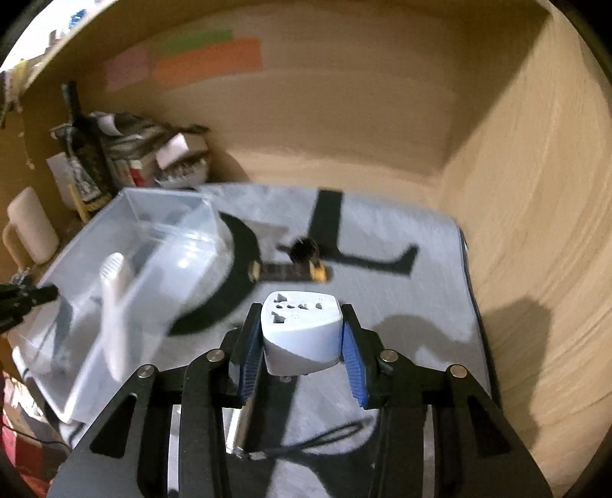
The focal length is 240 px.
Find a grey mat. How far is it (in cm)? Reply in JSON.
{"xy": [402, 276], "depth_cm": 25.4}
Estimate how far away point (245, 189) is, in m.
0.380
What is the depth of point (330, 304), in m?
0.110
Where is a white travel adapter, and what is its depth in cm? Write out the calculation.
Position in the image: (302, 333)
Opposite edges: (262, 333), (342, 333)
Size in the image = 342 - 262 = 80 px
Physical size ≈ 3.5 cm
Depth = focal length × physical size / size in the image = 240 × 3.5 / 80 = 10.5 cm
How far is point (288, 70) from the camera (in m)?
0.288
